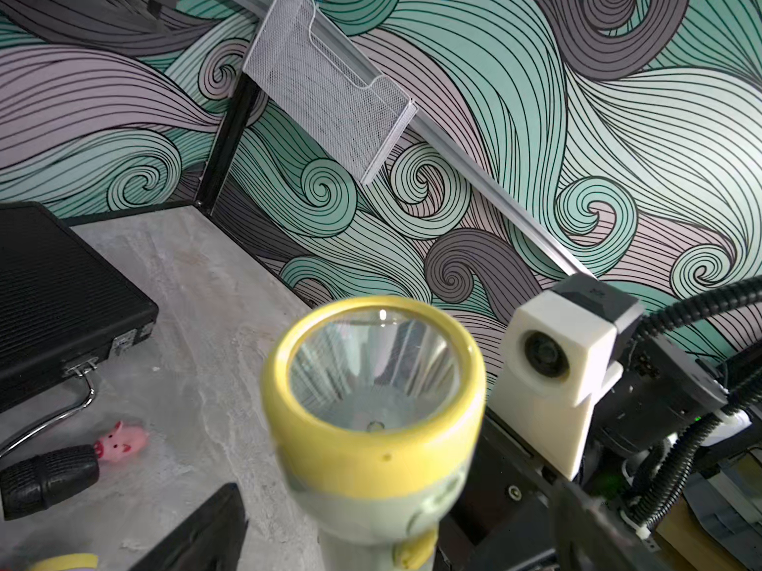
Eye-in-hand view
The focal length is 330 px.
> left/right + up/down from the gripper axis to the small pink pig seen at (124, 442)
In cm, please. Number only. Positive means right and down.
-27.9, 18.6
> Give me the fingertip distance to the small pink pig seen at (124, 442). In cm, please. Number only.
38.1
